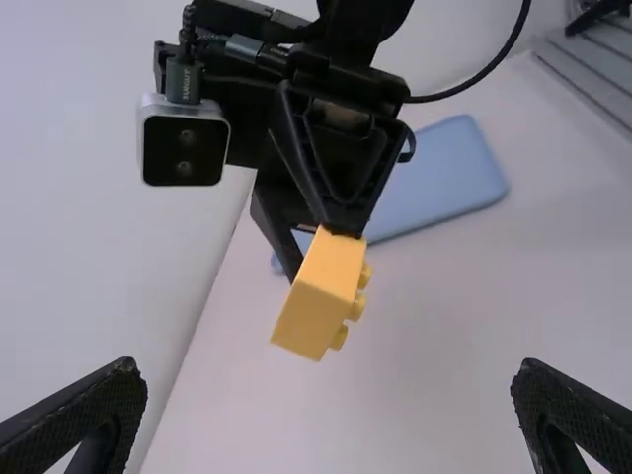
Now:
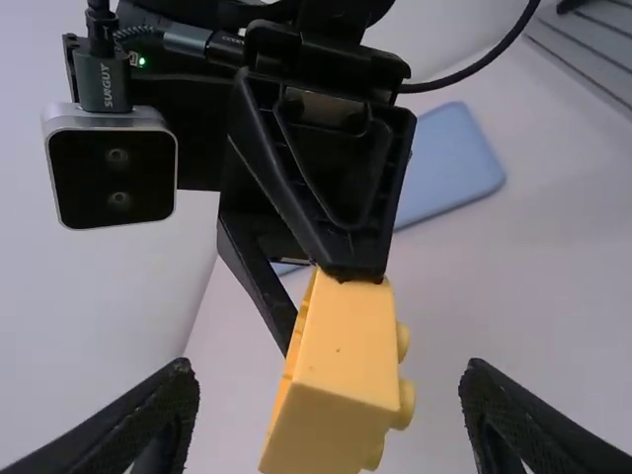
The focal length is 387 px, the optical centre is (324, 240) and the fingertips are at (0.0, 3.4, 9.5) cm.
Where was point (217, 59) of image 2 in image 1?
[264, 66]
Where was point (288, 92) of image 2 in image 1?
[315, 103]
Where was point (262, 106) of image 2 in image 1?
[295, 112]
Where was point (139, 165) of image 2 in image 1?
[201, 144]
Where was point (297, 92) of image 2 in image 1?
[321, 103]
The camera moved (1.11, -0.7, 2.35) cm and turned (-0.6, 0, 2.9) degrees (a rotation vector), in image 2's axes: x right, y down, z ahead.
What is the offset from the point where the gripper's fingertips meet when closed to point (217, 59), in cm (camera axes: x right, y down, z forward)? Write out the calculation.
Same point in image 1: (264, 66)
Lens distortion: small
Corrected for the turn = (264, 66) rotated by (0.6, 0, -2.9) degrees = (255, 64)
Disparity in x = 255 − 217 = 38 px
Pixels from centre = 255 − 324 = -69 px
Depth = (focal length × move right − pixels from centre × move ahead) ÷ disparity = (387 × 1.11 − (-69) × 2.35) ÷ 38 = (429.57 − (-162.15)) ÷ 38 = 591.72 ÷ 38 = 15.6 cm
Right of the camera = (x − centre x) × depth ÷ focal length = (217 − 324) × 15.6 ÷ 387 = -4.3 cm
Down from the camera = (y − centre y) × depth ÷ focal length = (59 − 240) × 15.6 ÷ 387 = -7.3 cm
Offset = (right, down, depth) − fingertips = (-4.3, -7.3, 15.6) − (0.0, 3.4, 9.5) = (-4.3, -10.7, 6.1) cm
Would the fingertips close on that exact spot? no
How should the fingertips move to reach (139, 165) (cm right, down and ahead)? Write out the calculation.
Same point in image 1: (201, 144)
Lens distortion: small
Corrected for the turn = (201, 144) rotated by (0.6, 0, -2.9) degrees = (196, 146)
Disparity in x = 196 − 139 = 57 px
Pixels from centre = 196 − 324 = -128 px
Depth = (focal length × move right − pixels from centre × move ahead) ÷ disparity = (387 × 1.11 − (-128) × 2.35) ÷ 57 = (429.57 − (-300.8)) ÷ 57 = 730.37 ÷ 57 = 12.8 cm
Right of the camera = (x − centre x) × depth ÷ focal length = (139 − 324) × 12.8 ÷ 387 = -6.1 cm
Down from the camera = (y − centre y) × depth ÷ focal length = (165 − 240) × 12.8 ÷ 387 = -2.5 cm
Offset = (right, down, depth) − fingertips = (-6.1, -2.5, 12.8) − (0.0, 3.4, 9.5) = (-6.1, -5.9, 3.3) cm
Would the fingertips close on that exact spot? no
